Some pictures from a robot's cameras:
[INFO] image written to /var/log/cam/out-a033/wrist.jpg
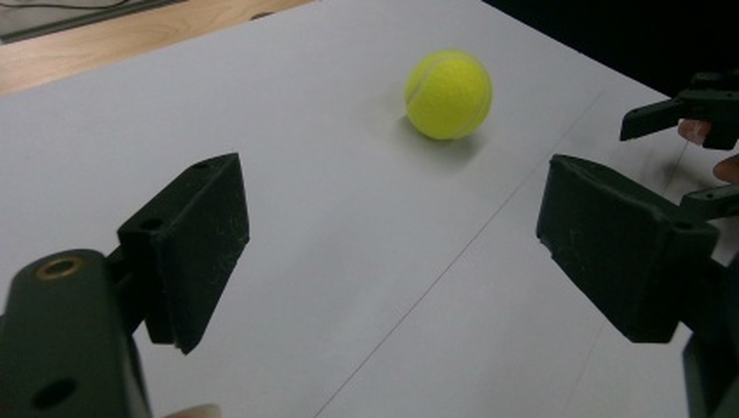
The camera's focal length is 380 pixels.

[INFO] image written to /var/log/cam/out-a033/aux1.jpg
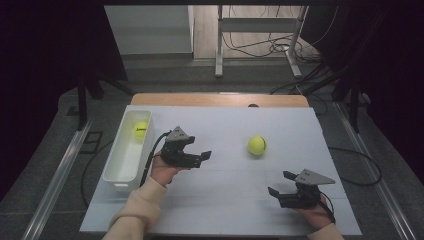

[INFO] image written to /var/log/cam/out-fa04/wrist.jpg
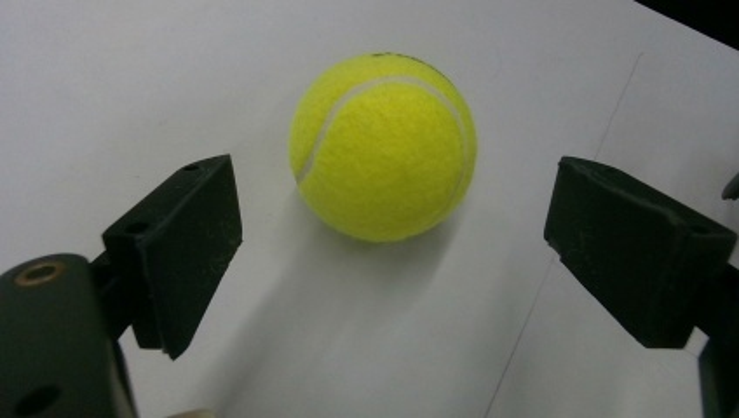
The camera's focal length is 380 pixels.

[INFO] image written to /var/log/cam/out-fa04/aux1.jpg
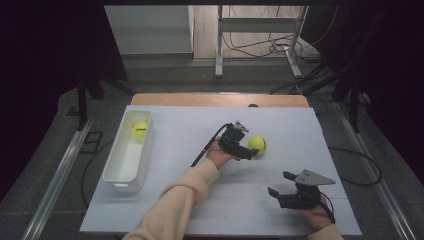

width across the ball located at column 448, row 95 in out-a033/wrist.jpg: 0.064 m
